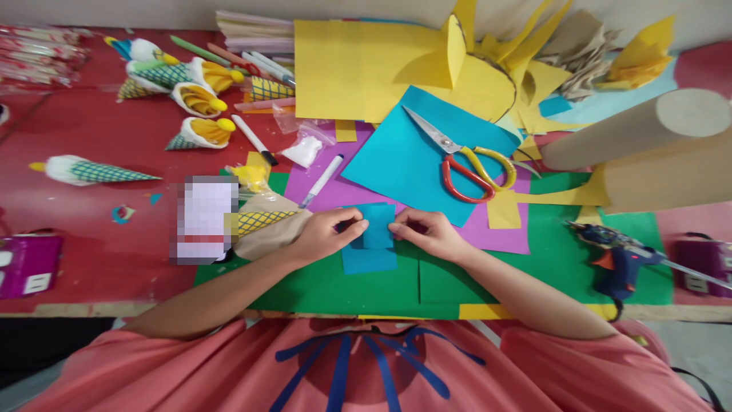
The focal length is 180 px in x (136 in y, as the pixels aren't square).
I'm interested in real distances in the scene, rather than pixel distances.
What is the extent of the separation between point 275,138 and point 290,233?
0.20 metres

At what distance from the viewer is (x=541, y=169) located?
0.29 m

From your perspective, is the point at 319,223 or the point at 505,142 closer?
the point at 319,223

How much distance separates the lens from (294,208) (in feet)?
0.88

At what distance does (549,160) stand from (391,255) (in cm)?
32.0

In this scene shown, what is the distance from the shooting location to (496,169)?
0.28 metres

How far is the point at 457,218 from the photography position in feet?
0.89

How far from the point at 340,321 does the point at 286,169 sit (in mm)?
306

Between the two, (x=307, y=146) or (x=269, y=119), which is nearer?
(x=307, y=146)

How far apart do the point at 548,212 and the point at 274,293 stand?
1.456 feet

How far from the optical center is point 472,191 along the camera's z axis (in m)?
0.28

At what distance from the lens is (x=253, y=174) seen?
0.836ft

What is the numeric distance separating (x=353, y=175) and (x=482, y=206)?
207mm

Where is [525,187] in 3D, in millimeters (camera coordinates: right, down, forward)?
(246, -42, 283)

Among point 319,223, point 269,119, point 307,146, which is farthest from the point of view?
point 269,119

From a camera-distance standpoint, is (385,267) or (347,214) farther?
(385,267)

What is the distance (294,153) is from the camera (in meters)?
0.26

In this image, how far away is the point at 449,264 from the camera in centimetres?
26.1

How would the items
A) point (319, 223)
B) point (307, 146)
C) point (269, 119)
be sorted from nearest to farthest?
point (319, 223), point (307, 146), point (269, 119)

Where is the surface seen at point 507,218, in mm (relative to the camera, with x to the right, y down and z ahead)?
(213, 23, 275)

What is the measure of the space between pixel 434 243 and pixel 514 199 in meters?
0.18

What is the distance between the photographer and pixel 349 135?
290 mm

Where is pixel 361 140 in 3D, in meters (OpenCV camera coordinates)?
(-0.014, -0.142, 0.287)
